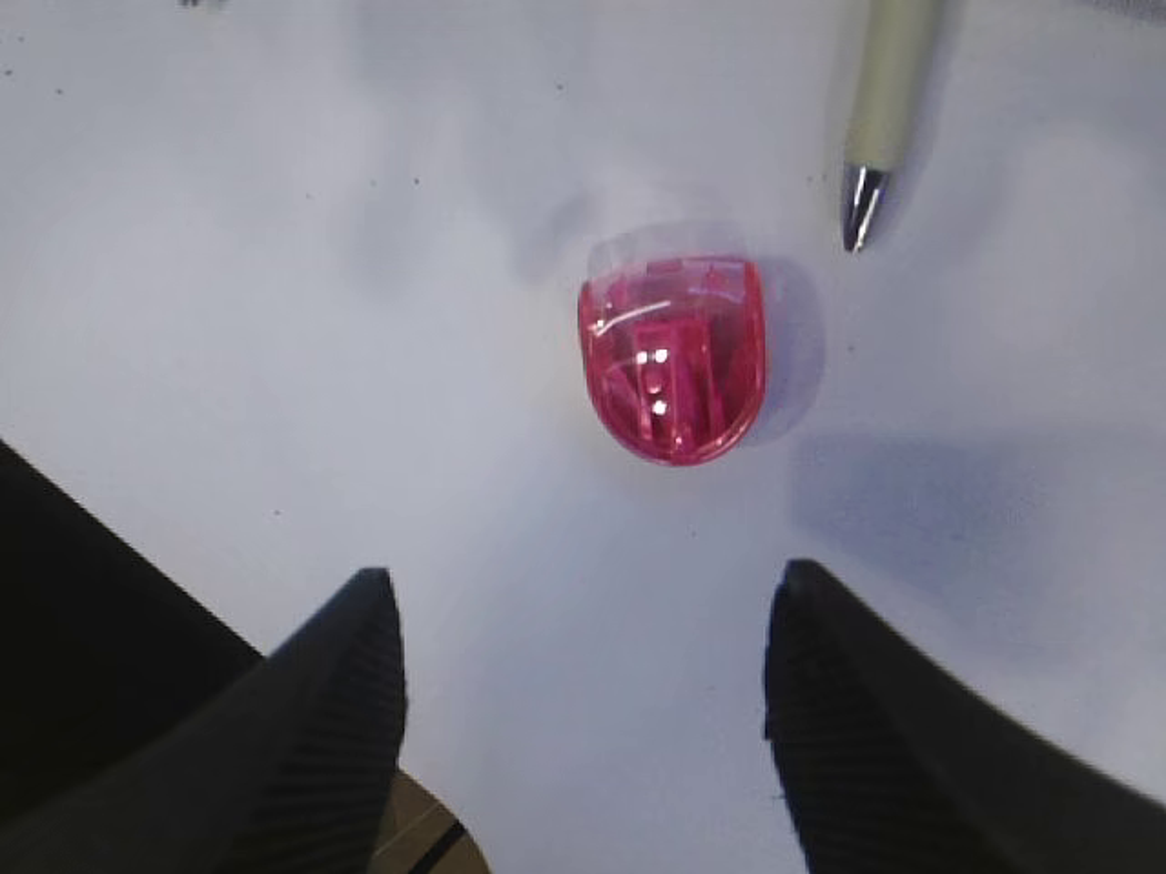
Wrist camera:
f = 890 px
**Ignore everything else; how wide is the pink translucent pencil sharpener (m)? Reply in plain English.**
Maybe 0.036 metres.

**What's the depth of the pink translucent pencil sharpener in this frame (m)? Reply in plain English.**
About 0.175 metres.

